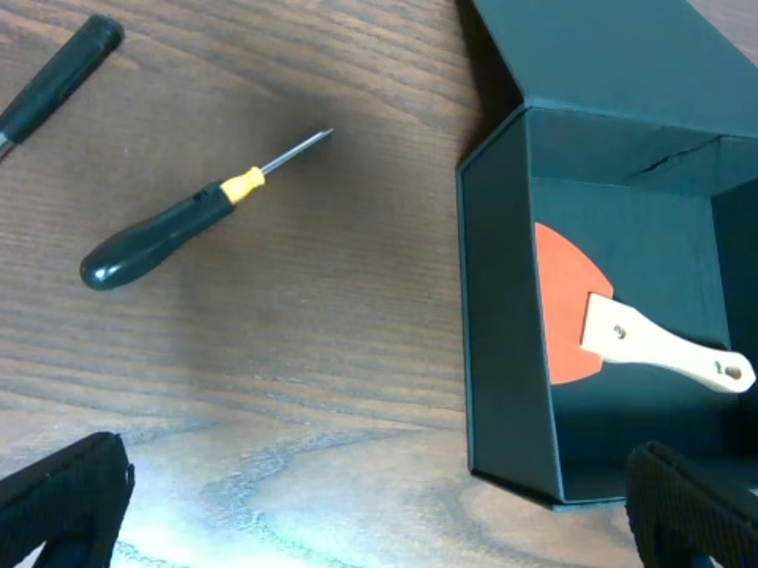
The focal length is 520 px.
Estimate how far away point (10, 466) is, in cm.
23.0
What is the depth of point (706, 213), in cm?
36.1
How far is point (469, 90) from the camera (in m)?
0.330
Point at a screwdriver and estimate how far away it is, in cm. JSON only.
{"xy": [141, 245], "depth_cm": 24.5}
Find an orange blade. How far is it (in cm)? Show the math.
Position in the image: (572, 276)
Opposite edges: (571, 243), (583, 377)
Apparent span = √((583 − 571)² + (377 − 243)²) = 135 px
Real span ≈ 8.1 cm
Depth = focal length × real span / apparent span = 520 × 8.1 / 135 = 31.2 cm
